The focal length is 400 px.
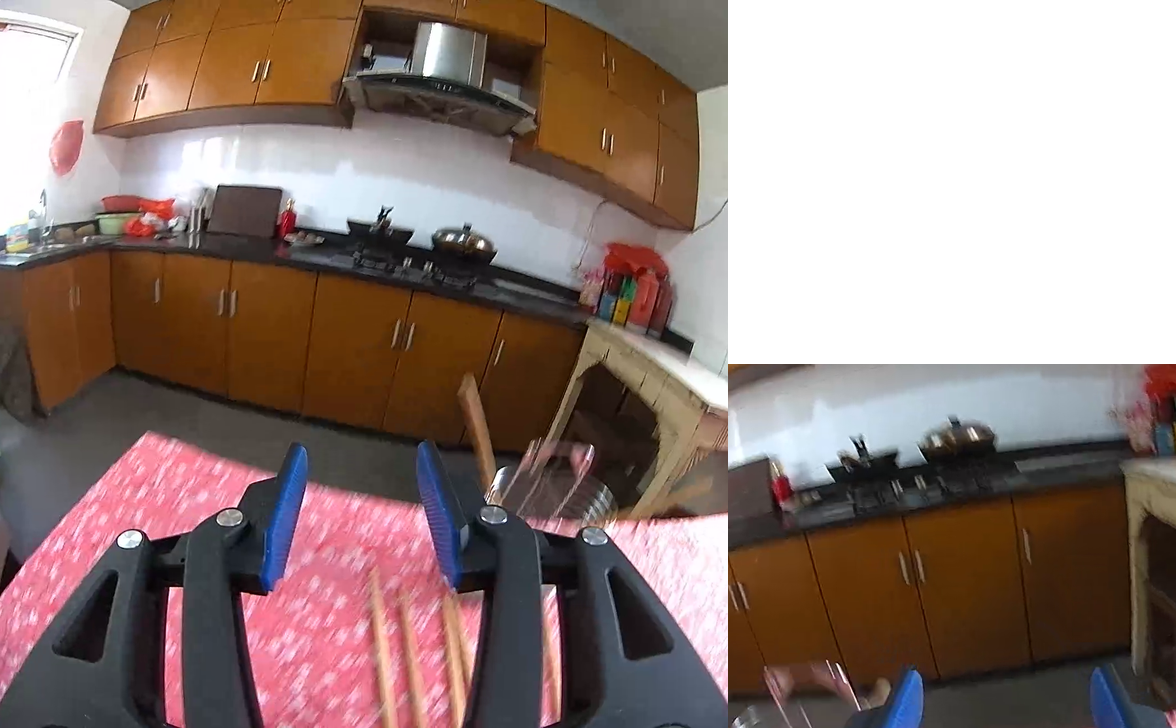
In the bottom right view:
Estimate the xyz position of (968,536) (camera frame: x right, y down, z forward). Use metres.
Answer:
(0.057, -0.032, 1.347)

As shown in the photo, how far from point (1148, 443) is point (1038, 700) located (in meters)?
1.22

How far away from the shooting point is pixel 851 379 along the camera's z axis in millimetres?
1749

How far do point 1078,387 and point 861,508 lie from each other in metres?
1.11

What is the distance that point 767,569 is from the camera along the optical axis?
4.631 feet

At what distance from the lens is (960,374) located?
1.72 meters

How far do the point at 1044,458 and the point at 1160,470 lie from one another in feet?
2.77

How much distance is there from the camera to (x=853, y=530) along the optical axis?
1359 mm

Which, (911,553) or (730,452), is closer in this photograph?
(911,553)

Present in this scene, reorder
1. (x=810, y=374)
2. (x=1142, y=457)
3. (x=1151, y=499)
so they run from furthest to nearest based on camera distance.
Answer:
(x=810, y=374)
(x=1142, y=457)
(x=1151, y=499)

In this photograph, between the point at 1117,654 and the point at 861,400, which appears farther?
the point at 861,400

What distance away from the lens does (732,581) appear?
1.43 meters

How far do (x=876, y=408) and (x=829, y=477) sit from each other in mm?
398

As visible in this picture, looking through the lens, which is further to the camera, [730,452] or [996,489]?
[730,452]

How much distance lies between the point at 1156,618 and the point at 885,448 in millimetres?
1354

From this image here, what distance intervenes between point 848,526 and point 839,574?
18.1 centimetres

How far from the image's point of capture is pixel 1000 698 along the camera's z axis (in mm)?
1387

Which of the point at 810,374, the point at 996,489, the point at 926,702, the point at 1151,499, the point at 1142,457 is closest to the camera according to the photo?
the point at 1151,499

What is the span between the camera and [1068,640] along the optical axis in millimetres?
1446

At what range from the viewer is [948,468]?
1.55 m

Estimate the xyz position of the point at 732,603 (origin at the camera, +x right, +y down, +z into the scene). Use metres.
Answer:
(-0.904, 0.212, 1.460)

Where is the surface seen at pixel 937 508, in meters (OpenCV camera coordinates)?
(-0.048, -0.124, 1.326)

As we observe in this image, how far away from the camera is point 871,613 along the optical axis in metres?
1.44
